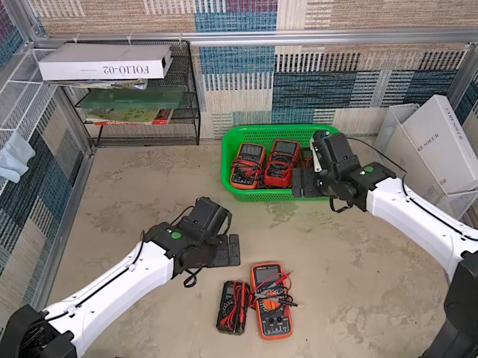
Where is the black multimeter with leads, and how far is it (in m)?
(236, 296), 0.854 m
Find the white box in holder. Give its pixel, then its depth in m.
(435, 134), 0.959 m
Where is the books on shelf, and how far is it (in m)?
(101, 106), 0.942 m
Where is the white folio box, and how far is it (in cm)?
(89, 59), 81.6 cm
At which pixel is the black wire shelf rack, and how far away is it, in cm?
(165, 112), 106.1 cm
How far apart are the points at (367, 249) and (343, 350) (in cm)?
27.8
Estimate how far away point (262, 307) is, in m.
0.840
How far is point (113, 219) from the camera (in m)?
1.044
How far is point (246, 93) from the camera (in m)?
1.126
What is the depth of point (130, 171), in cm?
116.3
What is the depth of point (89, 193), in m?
1.104
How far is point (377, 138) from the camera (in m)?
1.175
